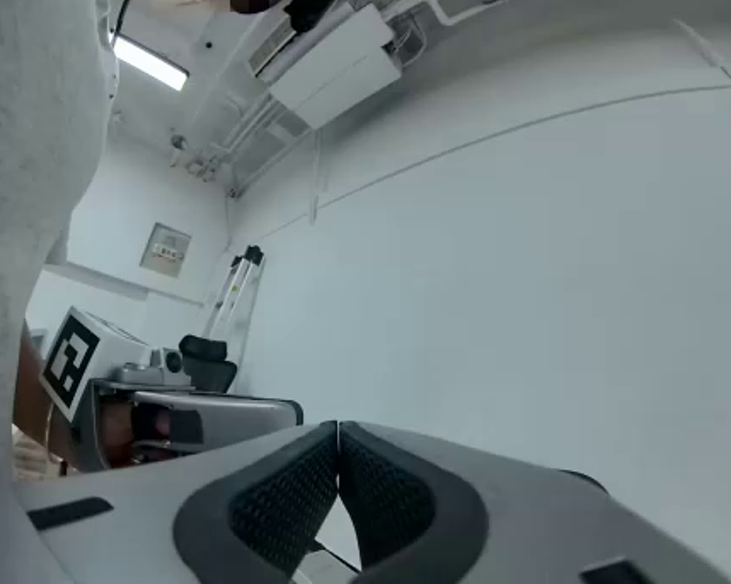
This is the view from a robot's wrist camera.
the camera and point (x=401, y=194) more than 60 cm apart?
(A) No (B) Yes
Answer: B
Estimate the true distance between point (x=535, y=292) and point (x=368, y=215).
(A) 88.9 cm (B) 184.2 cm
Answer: A
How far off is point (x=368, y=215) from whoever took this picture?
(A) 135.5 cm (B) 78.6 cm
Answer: A
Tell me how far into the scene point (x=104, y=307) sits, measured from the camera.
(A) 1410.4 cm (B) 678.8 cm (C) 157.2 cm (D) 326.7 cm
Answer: C
